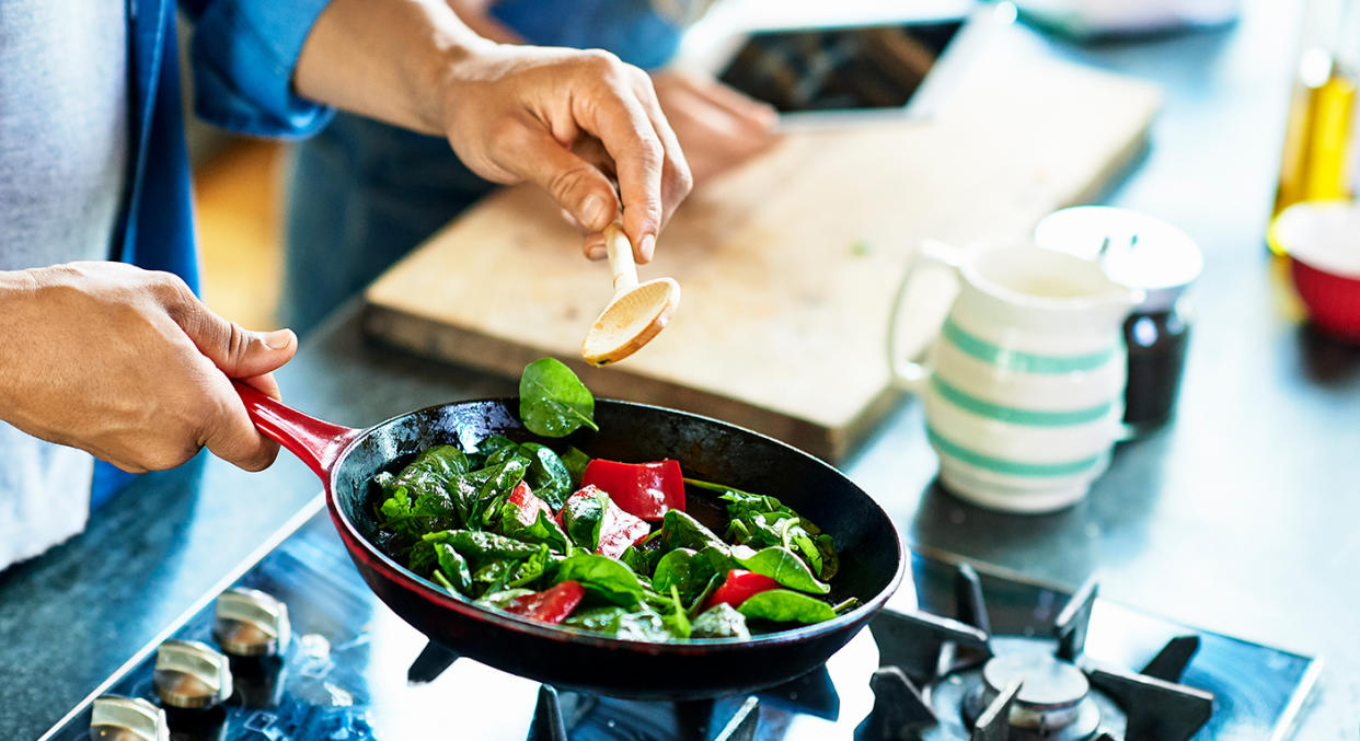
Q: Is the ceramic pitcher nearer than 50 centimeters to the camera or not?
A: Nope
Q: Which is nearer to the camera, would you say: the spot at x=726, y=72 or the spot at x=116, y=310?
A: spot at x=116, y=310
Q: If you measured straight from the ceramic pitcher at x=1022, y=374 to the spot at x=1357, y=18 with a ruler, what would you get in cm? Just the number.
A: 53
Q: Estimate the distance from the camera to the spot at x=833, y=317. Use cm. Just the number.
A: 144
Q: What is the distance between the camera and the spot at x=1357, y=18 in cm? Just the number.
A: 155
